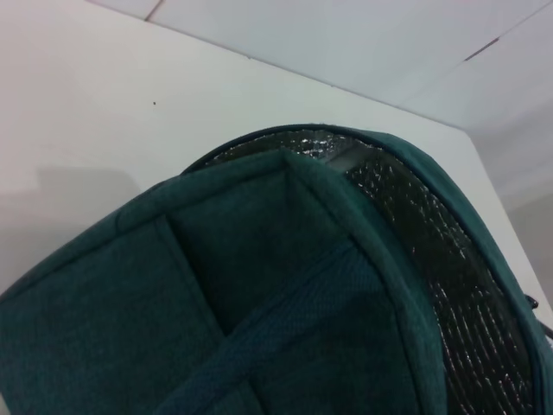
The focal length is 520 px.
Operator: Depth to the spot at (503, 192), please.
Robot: About 132.3 cm.
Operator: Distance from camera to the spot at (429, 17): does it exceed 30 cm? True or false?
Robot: true
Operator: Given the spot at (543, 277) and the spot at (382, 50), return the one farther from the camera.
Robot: The spot at (543, 277) is the farther one.
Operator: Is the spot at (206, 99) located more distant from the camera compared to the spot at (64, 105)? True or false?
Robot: true
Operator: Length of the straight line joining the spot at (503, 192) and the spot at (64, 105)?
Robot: My estimate is 121.6 cm.
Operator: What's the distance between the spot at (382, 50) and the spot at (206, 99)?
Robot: That's roughly 22.2 cm.
